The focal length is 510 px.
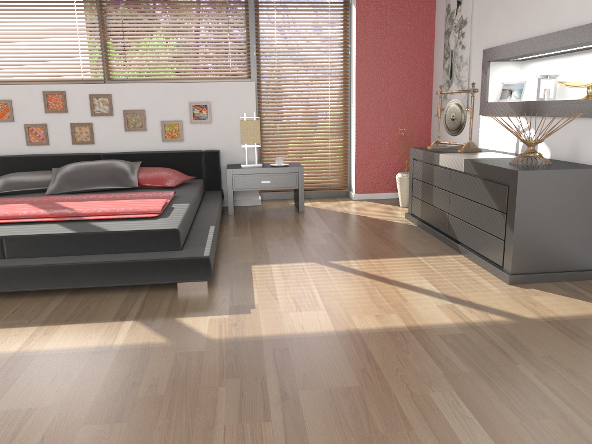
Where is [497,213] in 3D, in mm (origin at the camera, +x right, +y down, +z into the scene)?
(1124, -47, 2861)

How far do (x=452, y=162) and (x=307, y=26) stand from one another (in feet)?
8.08

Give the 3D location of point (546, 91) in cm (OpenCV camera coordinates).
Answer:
(171, -90, 351)

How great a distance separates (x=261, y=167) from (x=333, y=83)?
1.32m

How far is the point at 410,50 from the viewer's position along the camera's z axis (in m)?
5.10

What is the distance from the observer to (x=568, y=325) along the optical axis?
2.22m

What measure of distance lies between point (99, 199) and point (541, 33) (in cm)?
318

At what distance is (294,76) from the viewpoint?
5.20 meters

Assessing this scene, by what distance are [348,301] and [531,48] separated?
2.20 metres

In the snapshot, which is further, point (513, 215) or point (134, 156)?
point (134, 156)

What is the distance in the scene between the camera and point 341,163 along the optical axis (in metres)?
5.46

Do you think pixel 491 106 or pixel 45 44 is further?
pixel 45 44

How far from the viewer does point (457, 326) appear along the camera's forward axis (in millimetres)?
2232

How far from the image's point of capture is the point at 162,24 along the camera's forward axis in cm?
497

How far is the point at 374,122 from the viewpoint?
17.1ft

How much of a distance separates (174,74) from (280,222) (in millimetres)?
1943

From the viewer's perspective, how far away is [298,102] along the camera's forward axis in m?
5.32

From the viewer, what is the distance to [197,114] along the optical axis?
490 centimetres

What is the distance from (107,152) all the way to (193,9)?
1.62 metres

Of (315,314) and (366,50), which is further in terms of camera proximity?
(366,50)

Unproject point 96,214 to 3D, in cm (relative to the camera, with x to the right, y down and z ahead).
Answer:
(-120, -4, 308)

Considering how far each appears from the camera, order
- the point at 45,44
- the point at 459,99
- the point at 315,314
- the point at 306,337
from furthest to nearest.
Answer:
1. the point at 45,44
2. the point at 459,99
3. the point at 315,314
4. the point at 306,337

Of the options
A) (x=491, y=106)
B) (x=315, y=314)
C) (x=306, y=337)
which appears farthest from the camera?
(x=491, y=106)
